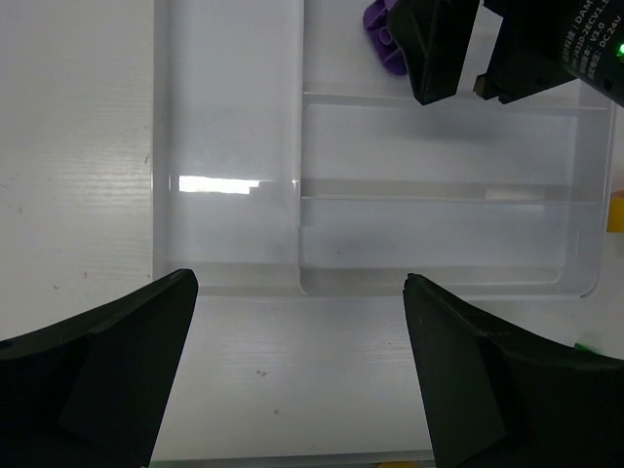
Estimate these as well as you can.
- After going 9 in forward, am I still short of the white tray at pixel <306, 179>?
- no
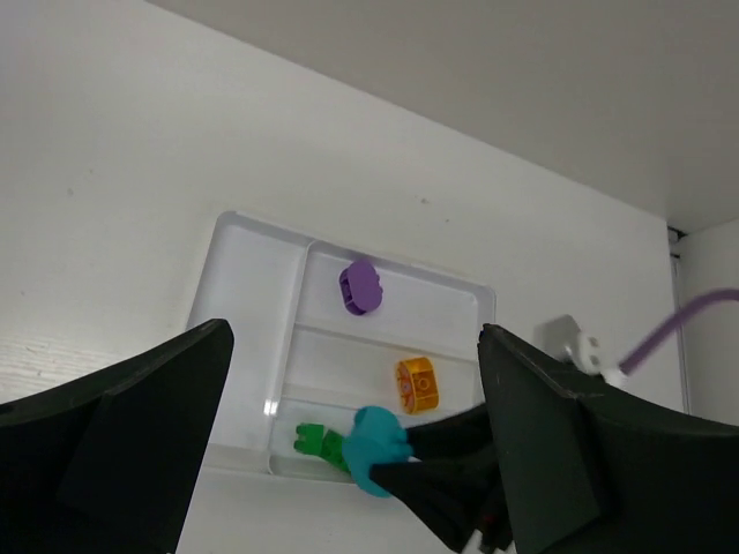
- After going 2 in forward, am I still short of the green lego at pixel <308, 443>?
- yes
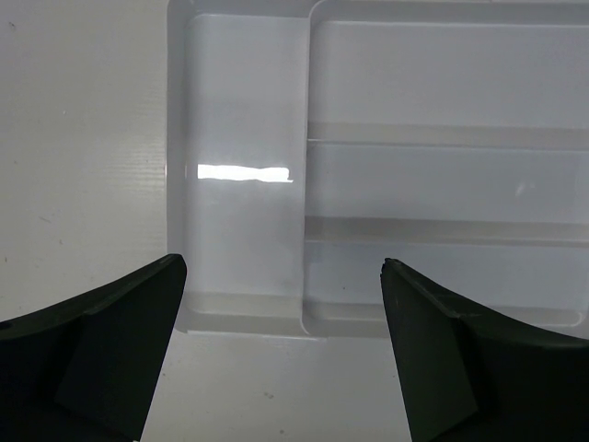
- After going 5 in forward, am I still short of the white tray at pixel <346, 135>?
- yes
